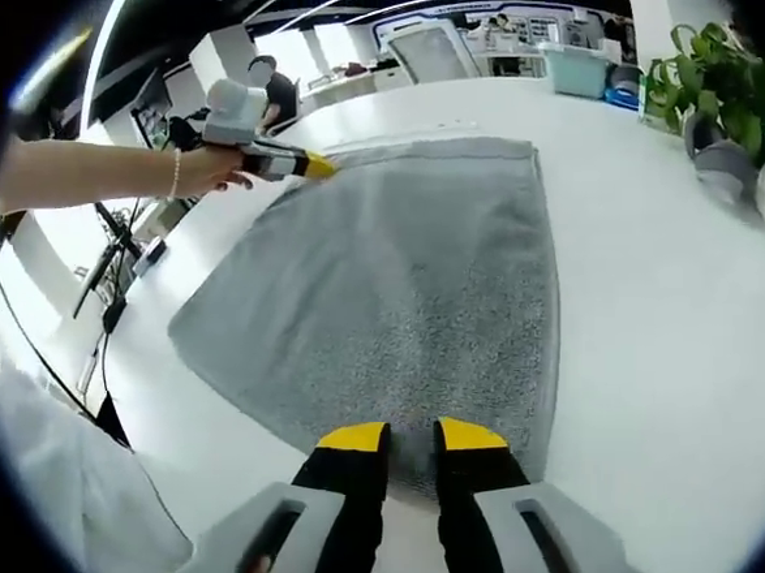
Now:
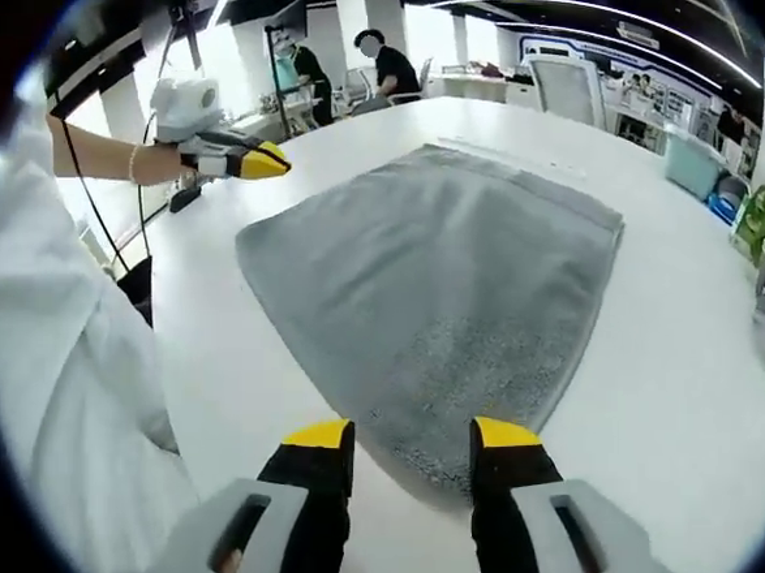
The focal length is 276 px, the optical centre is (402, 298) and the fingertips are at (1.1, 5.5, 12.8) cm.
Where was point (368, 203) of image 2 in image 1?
[277, 239]
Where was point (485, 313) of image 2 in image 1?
[437, 295]
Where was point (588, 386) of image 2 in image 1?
[581, 317]
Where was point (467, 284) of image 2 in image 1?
[405, 274]
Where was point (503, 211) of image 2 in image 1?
[411, 187]
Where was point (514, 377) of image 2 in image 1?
[500, 346]
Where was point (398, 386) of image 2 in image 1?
[383, 413]
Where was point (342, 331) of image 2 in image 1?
[300, 382]
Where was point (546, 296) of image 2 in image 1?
[491, 248]
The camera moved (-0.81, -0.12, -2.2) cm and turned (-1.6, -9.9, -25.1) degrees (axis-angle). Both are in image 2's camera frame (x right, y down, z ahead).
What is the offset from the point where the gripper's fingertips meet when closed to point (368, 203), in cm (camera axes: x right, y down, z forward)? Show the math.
Same point in image 1: (277, 239)
Lens distortion: small
With the camera's turn undone = (277, 239) rotated by (1.6, 9.9, 25.1) degrees = (365, 199)
Shift in y = 199 - 203 = -4 px, too small to triangulate
Depth ~ 30.5 cm
Right of the camera ~ -4.0 cm
Down from the camera ~ -11.0 cm
From the fingertips = (right, down, depth) - fingertips = (-4.0, -11.0, 30.5) - (1.1, 5.5, 12.8) = (-5.1, -16.5, 17.7) cm
If I closed now, would that point be between the fingertips? no
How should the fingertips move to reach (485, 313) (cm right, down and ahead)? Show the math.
Same point in image 1: (437, 295)
Lens distortion: small
With the camera's turn undone = (437, 295) rotated by (1.6, 9.9, 25.1) degrees = (485, 314)
Shift in y = 314 - 313 = 1 px, too small to triangulate
Depth ~ 18.5 cm
Right of the camera = (x - centre x) * depth / focal length = (485 - 402) * 18.5 / 276 = 5.6 cm
Down from the camera = (y - centre y) * depth / focal length = (313 - 298) * 18.5 / 276 = 1.0 cm
From the fingertips = (right, down, depth) - fingertips = (5.6, 1.0, 18.5) - (1.1, 5.5, 12.8) = (4.5, -4.5, 5.7) cm
If I closed now, would that point be between the fingertips? no
